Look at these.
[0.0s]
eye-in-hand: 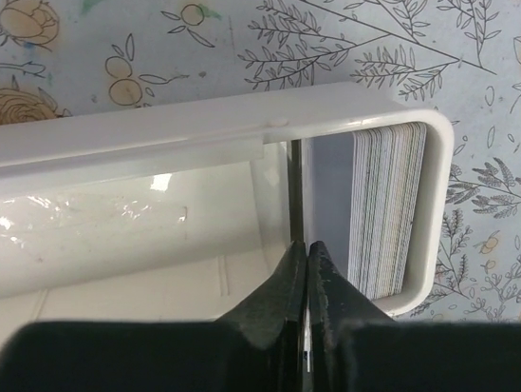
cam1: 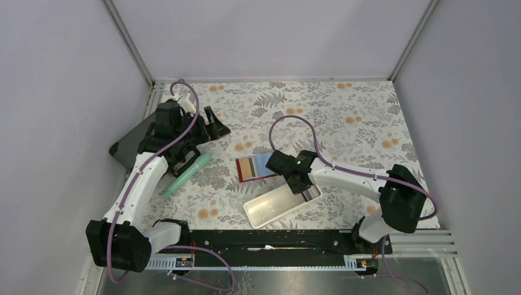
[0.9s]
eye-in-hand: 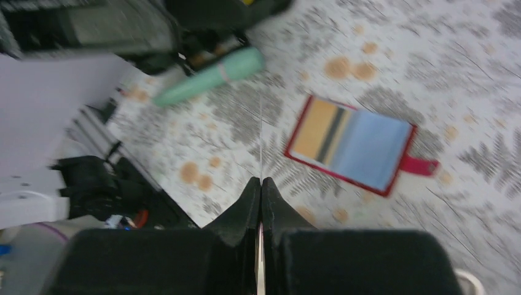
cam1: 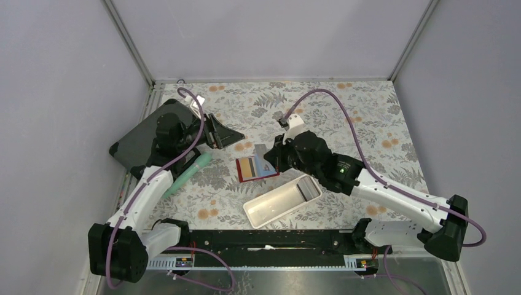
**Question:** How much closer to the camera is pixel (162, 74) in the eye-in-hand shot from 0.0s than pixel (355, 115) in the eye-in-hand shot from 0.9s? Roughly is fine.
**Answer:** 20 centimetres

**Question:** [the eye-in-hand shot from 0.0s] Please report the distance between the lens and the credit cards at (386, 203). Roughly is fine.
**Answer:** 16 centimetres

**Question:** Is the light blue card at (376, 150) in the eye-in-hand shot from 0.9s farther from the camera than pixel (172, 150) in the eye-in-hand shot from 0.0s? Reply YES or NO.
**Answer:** YES

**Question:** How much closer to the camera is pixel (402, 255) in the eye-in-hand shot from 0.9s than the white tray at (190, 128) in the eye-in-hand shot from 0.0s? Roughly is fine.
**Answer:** 11 centimetres

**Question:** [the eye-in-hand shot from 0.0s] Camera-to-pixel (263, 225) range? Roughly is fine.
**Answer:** 21 centimetres

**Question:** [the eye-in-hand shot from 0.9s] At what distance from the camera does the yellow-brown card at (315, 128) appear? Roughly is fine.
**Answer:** 39 centimetres

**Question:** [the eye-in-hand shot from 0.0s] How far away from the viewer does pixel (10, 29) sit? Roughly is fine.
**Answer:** 16 centimetres

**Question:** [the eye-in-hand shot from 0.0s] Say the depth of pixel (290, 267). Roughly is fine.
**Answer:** 11 centimetres

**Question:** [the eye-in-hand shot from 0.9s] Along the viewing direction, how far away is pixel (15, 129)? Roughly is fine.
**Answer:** 56 centimetres

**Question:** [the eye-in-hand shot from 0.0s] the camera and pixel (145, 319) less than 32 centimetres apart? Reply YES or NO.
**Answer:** YES

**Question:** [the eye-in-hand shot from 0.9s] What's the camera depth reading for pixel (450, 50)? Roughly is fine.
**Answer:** 35 centimetres

